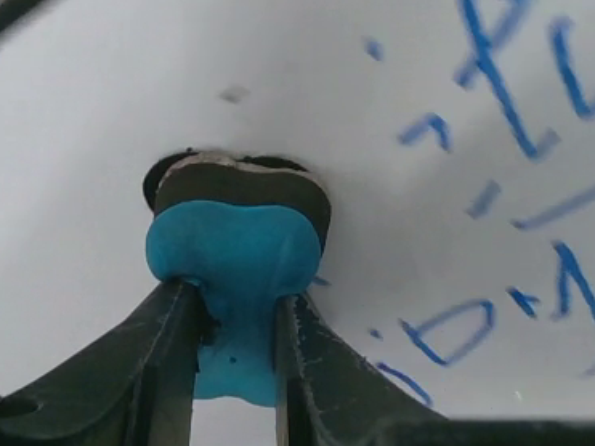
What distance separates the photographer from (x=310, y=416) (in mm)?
72

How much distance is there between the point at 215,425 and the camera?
0.20 meters

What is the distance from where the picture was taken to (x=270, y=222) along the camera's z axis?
12.3 cm

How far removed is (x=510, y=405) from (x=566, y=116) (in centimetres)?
10.9

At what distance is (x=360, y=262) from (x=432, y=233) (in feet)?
0.06

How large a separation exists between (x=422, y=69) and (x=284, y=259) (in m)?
0.05

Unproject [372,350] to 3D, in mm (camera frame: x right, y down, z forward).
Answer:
(20, 34, 171)

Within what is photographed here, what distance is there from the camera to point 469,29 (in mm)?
105

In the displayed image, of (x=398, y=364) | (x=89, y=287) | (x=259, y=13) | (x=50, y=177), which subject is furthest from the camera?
(x=398, y=364)

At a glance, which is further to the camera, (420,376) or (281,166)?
(420,376)

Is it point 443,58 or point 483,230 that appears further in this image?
point 483,230

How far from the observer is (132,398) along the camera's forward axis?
78 mm

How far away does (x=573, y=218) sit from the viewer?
0.14m

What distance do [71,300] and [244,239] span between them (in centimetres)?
5.3

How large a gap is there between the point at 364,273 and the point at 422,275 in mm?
14

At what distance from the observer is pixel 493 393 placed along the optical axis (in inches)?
7.51

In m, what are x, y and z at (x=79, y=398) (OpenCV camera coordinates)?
(-0.027, 0.021, 0.076)

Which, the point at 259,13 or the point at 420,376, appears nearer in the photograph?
the point at 259,13

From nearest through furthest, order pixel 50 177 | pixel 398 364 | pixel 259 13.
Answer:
pixel 259 13, pixel 50 177, pixel 398 364

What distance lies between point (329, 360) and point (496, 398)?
11.8cm

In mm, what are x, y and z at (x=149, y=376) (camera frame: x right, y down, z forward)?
(-20, 21, 87)

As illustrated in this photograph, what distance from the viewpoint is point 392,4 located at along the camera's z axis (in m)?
0.10

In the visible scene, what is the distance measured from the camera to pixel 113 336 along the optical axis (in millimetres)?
101
